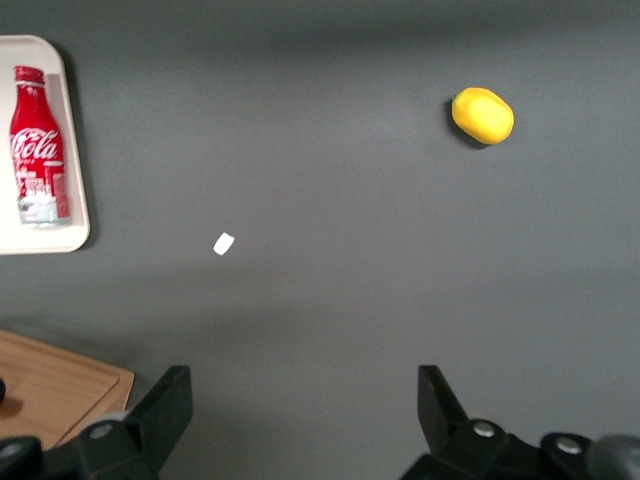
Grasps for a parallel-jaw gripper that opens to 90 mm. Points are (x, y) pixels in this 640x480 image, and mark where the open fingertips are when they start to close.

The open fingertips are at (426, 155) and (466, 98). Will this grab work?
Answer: No

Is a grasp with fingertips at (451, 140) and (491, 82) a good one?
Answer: Yes

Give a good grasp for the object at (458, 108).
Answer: [[461, 141], [496, 91]]

